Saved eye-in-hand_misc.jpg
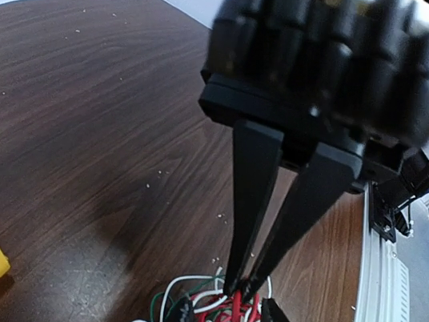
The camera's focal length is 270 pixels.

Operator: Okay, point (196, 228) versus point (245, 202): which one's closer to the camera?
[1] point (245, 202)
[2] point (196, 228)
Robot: [1]
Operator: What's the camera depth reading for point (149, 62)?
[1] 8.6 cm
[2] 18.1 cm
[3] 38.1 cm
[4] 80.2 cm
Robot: [3]
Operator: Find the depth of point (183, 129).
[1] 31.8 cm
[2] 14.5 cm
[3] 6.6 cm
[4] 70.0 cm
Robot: [1]
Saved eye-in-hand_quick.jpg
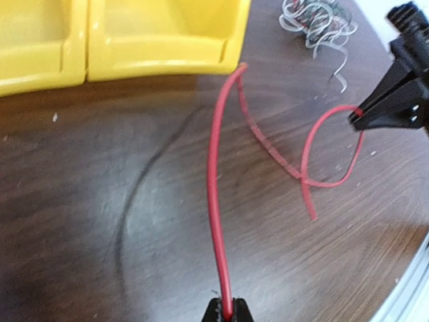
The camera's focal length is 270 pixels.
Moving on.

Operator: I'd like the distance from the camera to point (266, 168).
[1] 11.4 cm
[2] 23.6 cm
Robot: [2]
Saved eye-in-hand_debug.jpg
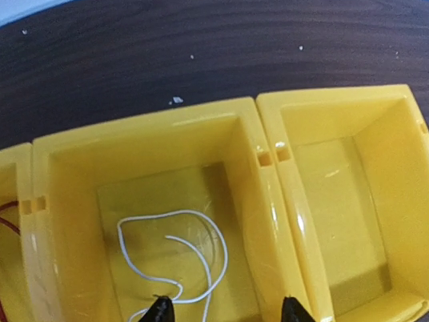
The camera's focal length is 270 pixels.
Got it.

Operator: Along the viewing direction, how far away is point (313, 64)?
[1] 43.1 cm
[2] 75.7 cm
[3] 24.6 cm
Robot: [3]
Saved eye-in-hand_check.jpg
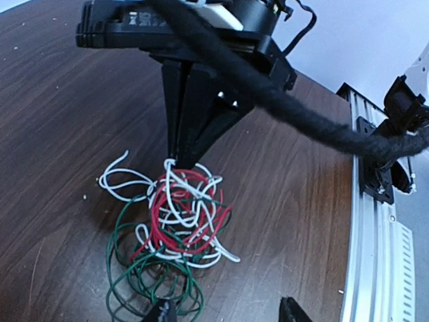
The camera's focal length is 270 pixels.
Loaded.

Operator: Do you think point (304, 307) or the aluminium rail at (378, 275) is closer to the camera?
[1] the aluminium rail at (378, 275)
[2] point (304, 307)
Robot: [2]
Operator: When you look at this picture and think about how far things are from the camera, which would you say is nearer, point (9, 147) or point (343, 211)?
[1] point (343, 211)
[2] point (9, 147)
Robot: [2]
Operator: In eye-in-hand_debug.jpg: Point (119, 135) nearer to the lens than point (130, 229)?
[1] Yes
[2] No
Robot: [1]
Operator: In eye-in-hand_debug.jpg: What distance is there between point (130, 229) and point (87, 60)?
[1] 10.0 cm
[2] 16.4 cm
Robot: [2]
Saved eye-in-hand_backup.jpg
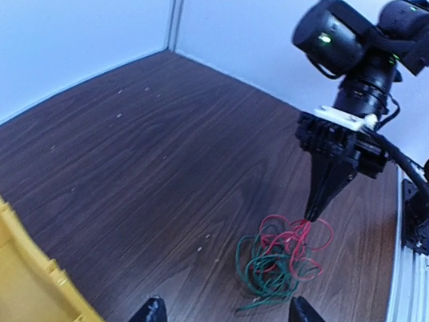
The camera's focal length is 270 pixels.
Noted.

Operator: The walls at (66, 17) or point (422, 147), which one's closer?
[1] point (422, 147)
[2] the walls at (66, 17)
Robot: [2]
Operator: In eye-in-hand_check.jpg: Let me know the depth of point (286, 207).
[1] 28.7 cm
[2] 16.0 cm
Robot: [1]
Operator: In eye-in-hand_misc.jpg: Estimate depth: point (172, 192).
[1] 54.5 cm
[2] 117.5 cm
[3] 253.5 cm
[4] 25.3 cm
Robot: [4]
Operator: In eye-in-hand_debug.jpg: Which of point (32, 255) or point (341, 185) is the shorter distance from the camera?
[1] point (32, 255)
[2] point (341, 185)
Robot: [1]
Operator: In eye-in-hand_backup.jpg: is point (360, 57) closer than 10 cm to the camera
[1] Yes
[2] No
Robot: [2]
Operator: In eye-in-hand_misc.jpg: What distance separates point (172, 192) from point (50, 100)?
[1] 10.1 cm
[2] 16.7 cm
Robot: [2]
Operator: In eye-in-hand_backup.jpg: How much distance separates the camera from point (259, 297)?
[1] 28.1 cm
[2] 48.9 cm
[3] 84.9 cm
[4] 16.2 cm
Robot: [1]
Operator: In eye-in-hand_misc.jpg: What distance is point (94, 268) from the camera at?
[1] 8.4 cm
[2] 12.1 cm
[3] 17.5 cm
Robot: [3]
